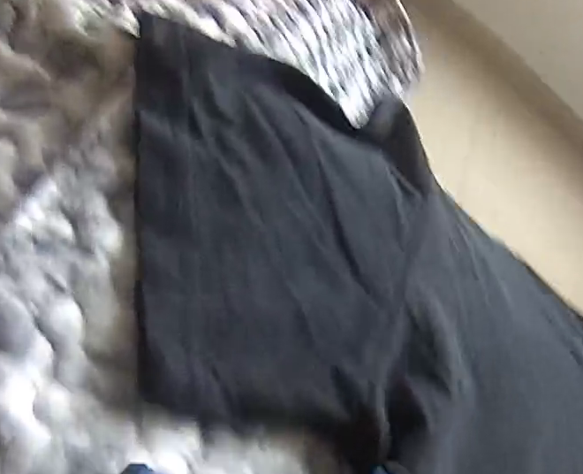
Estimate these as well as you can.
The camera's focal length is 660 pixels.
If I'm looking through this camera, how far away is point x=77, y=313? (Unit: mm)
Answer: 179 mm
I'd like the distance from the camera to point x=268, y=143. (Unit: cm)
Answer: 25.2 cm
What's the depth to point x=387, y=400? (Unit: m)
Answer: 0.212 m
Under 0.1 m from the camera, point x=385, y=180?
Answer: no
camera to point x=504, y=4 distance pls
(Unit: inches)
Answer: 74.9 in
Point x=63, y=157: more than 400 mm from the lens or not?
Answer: no
